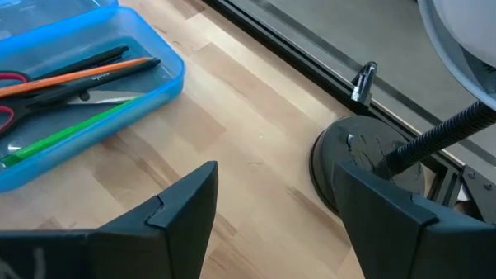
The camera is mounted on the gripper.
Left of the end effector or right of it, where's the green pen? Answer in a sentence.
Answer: To center on the green pen, the arm must translate left.
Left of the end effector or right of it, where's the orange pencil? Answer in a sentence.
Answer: To center on the orange pencil, the arm must translate left.
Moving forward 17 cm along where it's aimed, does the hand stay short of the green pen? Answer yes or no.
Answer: No.
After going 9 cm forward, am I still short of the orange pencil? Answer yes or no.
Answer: Yes.
